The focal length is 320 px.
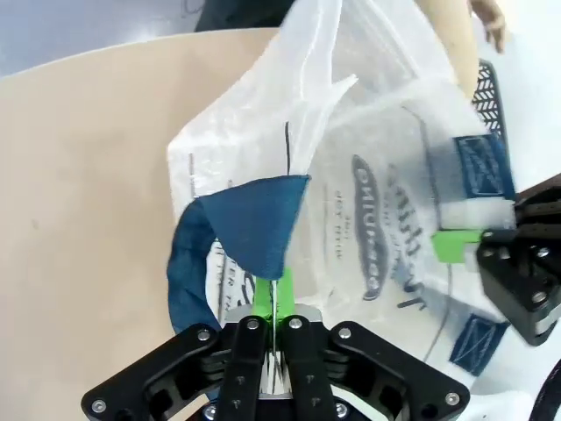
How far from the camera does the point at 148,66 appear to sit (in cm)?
33.1

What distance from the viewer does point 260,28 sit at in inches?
14.86

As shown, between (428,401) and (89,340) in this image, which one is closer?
(428,401)

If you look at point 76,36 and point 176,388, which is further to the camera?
point 76,36

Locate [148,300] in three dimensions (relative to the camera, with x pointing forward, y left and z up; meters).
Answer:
(0.357, 0.161, -0.105)

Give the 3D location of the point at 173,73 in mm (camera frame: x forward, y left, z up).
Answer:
(344, 129, 171)

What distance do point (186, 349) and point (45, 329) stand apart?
0.350m

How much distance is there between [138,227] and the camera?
347 millimetres

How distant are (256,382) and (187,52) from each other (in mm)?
379

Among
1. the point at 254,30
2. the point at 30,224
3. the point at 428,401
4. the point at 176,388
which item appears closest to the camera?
the point at 428,401

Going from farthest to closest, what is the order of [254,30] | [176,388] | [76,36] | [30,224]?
[76,36]
[254,30]
[30,224]
[176,388]

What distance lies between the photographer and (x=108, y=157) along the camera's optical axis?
326 millimetres

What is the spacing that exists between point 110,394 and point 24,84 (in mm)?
388

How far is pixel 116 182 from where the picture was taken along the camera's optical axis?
33.2 centimetres

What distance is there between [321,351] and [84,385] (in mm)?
403

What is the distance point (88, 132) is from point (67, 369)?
30.6 centimetres

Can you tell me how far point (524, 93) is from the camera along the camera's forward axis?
2.228 feet

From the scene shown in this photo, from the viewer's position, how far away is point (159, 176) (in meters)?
0.351

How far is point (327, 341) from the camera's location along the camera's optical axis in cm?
10.4

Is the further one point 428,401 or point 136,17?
point 136,17

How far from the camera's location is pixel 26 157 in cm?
28.3

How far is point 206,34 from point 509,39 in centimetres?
87.2

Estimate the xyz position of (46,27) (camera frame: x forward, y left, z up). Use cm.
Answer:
(78.9, 86.1, 69.0)
